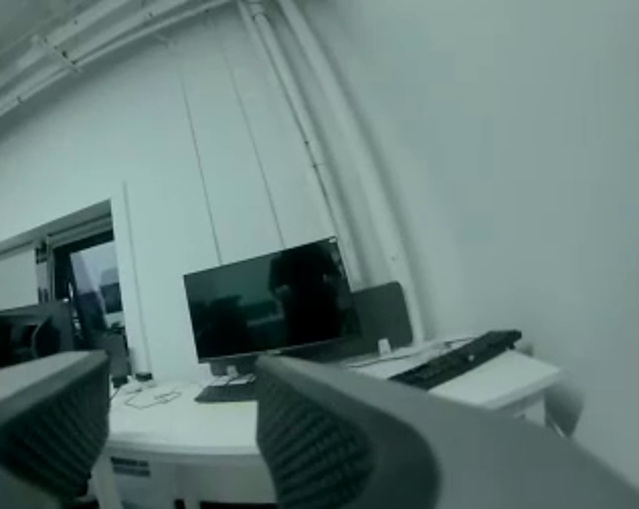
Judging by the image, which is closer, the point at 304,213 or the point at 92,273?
the point at 304,213

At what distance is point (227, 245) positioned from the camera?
1388 mm

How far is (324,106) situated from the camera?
1442 millimetres

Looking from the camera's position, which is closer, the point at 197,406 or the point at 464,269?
the point at 197,406

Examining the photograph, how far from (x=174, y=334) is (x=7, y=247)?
5.117ft

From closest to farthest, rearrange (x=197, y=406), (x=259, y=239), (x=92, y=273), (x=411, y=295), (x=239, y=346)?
(x=197, y=406), (x=239, y=346), (x=411, y=295), (x=259, y=239), (x=92, y=273)

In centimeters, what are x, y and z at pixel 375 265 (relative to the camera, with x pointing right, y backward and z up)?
(23.6, -138.3, -4.8)

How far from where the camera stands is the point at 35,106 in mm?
1436

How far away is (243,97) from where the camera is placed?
145.2cm

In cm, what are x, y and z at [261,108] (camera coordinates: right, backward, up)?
(-25.5, -144.6, 74.3)

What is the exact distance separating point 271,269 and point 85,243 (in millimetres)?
1382

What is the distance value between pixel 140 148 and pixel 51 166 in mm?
725

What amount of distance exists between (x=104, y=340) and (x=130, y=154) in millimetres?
1036

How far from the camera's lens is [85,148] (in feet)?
4.641

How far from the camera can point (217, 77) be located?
1.459m

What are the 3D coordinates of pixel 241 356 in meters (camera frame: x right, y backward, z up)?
(-0.273, -1.133, -0.392)

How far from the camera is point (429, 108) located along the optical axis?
1138 millimetres

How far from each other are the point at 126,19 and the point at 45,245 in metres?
1.608

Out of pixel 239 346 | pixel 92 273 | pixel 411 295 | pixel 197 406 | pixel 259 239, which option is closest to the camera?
pixel 197 406

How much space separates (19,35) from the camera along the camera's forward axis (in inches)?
48.91

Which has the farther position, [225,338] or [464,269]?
[464,269]

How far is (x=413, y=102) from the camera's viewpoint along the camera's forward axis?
1222mm

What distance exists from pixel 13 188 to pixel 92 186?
31.43 inches
